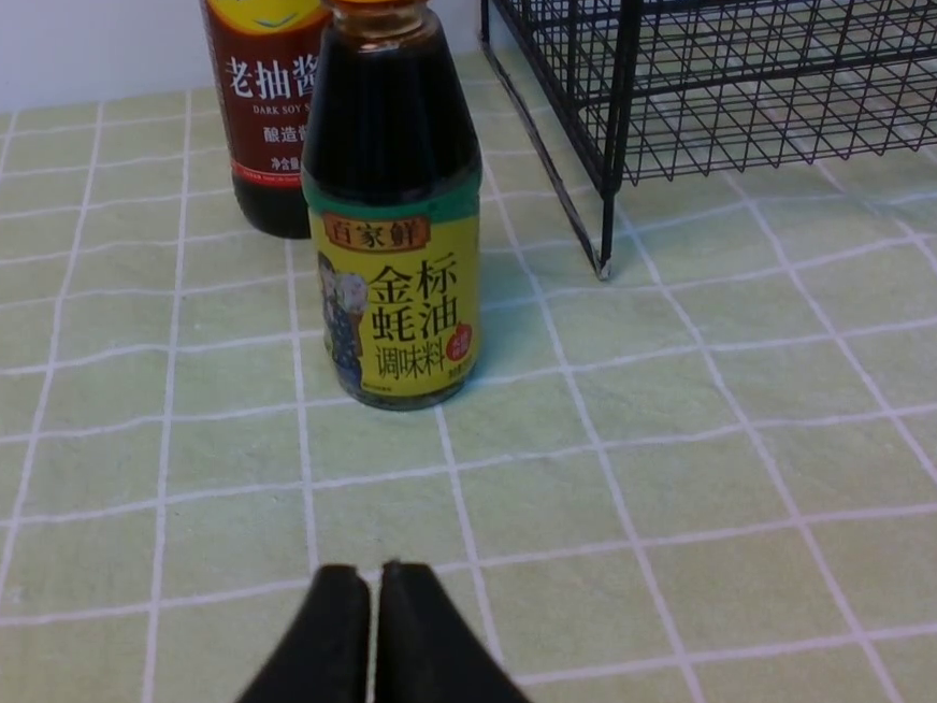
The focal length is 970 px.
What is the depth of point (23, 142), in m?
0.512
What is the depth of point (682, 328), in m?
0.355
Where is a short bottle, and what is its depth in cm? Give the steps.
Pixel: (392, 148)
Edge pixels: (307, 202), (478, 202)
Apparent size = 478 - 307 = 171 px
True size ~ 5.2 cm
Depth = focal length * true size / apparent size = 970 * 5.2 / 171 = 29.5 cm
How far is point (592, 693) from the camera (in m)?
0.250
